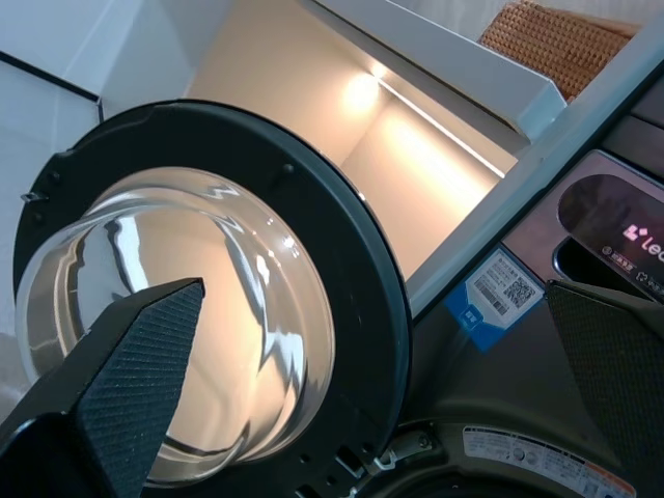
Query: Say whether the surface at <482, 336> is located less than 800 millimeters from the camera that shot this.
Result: yes
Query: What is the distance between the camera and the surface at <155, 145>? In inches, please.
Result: 14 inches
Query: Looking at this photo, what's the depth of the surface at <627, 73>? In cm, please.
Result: 31 centimeters
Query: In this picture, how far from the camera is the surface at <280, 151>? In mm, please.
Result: 316 millimeters
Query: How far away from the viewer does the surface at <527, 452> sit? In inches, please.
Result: 12 inches
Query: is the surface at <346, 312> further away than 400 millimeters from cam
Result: no
